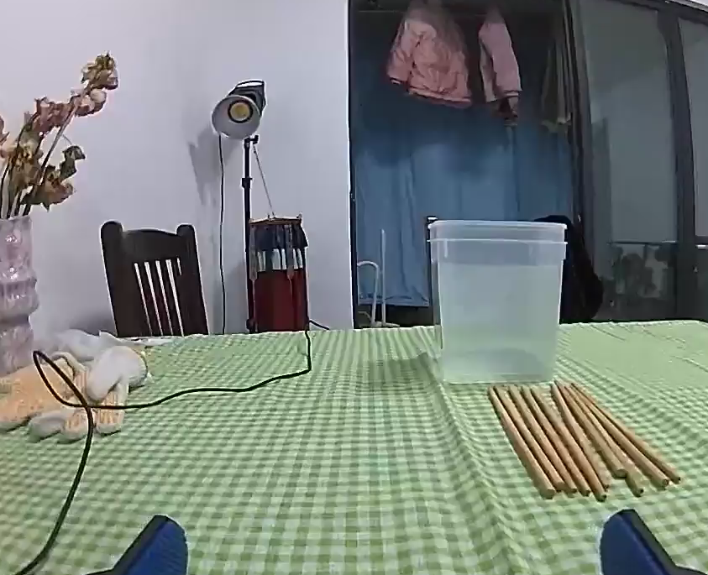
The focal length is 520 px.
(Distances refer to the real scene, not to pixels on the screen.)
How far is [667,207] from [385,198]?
1821 mm

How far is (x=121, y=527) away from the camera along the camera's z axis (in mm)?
261

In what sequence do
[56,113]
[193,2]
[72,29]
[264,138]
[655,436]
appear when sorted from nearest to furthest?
1. [655,436]
2. [56,113]
3. [72,29]
4. [193,2]
5. [264,138]

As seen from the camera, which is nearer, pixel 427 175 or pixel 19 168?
pixel 19 168

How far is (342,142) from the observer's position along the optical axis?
2.184 metres

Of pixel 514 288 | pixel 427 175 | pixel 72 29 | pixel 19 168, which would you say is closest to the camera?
pixel 514 288

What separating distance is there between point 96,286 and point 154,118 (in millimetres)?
658

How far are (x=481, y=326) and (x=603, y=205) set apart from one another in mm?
2157

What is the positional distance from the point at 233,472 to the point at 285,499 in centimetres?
6.2

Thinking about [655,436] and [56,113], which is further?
[56,113]

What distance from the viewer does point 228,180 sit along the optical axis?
79.55 inches

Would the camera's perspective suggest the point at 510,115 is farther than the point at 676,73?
Yes

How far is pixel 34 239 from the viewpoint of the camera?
0.888m

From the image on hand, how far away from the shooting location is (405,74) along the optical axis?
108.34 inches

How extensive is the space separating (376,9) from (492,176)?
54.39 inches

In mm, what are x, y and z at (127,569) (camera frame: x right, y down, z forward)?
(-47, 55, 86)

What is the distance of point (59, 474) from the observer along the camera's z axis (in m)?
0.331

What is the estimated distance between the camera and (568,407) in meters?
0.445

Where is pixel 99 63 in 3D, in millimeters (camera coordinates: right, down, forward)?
(-451, -415, 781)

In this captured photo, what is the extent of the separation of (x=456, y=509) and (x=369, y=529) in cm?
5.4

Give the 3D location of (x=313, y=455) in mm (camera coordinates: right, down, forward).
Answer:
(-31, 124, 369)

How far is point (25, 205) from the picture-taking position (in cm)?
70.9

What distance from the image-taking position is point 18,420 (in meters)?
0.433
